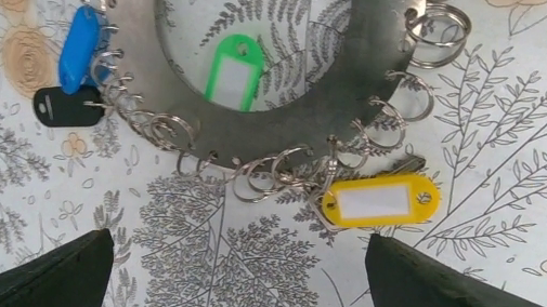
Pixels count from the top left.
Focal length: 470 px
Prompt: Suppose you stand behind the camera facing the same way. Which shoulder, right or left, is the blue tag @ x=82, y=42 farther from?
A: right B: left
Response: A: right

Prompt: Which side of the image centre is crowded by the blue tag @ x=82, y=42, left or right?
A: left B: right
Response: A: left

